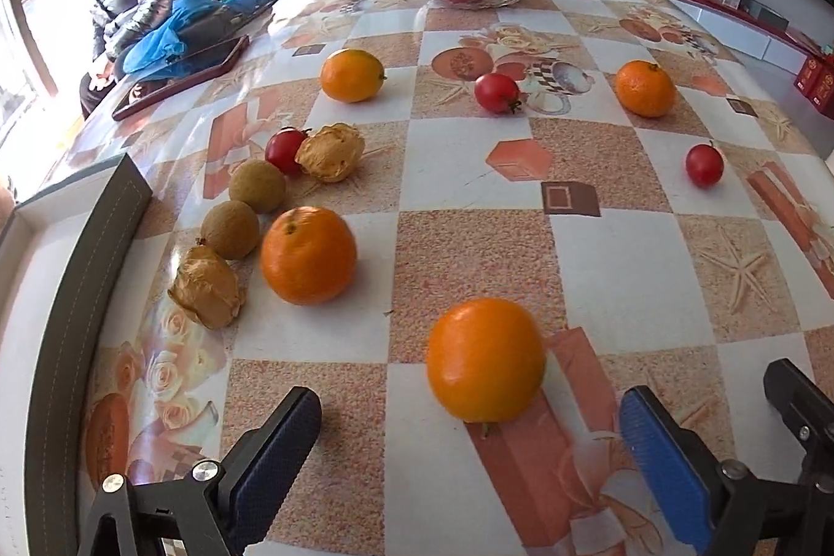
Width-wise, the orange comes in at 1.3 inches.
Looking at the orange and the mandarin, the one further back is the mandarin.
